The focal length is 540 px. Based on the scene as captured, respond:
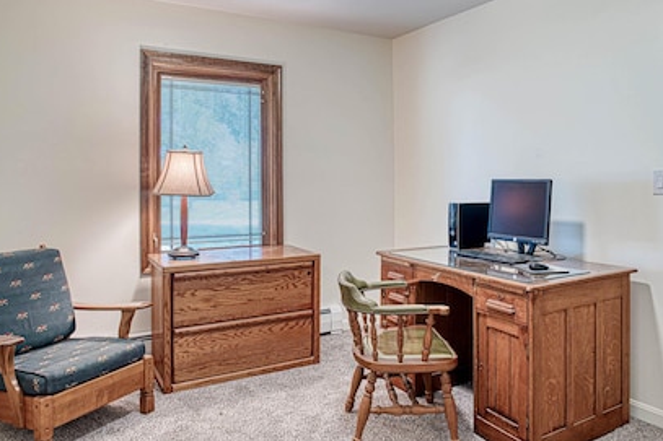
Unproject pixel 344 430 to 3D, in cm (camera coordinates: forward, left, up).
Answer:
(268, -7, -100)

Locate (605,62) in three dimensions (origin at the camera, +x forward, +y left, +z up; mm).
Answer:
(2776, -1475, 850)

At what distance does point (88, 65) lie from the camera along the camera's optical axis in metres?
3.51

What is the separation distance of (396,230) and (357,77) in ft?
4.38

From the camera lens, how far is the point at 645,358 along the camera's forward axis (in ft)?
8.79

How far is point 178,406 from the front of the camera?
10.0 ft

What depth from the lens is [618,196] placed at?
108 inches

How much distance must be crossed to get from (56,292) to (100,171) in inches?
34.7

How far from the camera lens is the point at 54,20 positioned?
11.1ft

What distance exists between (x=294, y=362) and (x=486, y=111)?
2084 millimetres

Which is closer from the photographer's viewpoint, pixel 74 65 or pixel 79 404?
pixel 79 404

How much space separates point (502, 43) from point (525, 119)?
562 millimetres

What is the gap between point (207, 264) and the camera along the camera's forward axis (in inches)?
128

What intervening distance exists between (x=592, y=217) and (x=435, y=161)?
4.76 ft

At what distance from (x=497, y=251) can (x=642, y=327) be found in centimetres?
82

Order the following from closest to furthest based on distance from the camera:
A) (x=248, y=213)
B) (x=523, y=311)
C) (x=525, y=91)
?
(x=523, y=311) → (x=525, y=91) → (x=248, y=213)

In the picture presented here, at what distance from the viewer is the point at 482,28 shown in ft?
11.7

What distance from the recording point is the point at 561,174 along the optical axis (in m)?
3.06

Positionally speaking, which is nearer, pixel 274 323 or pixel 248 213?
pixel 274 323

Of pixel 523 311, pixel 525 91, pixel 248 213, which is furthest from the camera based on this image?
pixel 248 213

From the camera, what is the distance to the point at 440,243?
412 cm

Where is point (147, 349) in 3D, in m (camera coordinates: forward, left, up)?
(3.79, 1.22, -0.85)

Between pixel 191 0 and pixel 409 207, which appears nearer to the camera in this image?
pixel 191 0
